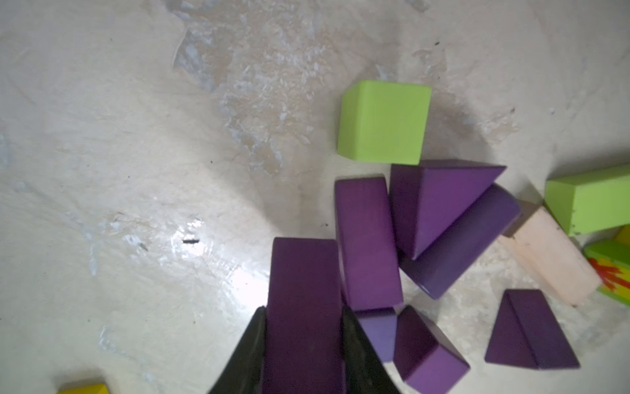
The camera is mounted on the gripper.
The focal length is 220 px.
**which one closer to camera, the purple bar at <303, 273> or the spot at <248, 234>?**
The purple bar at <303, 273>.

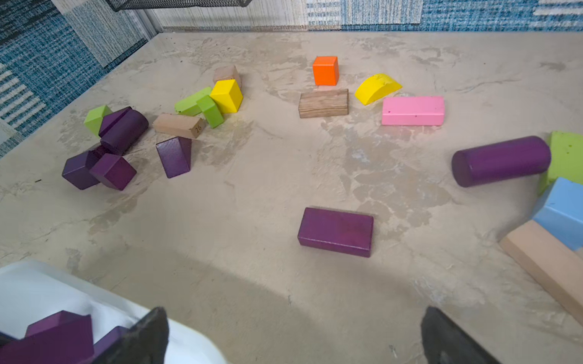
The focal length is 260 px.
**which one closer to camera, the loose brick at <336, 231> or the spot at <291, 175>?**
The loose brick at <336, 231>.

